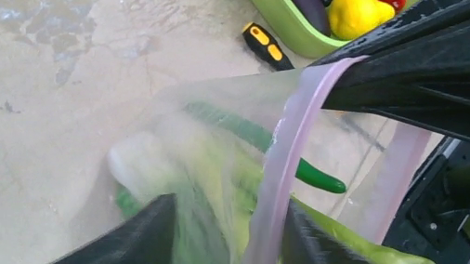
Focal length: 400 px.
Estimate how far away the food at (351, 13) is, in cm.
53.1
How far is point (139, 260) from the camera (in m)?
0.097
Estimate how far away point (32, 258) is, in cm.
37.2
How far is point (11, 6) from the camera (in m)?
0.434
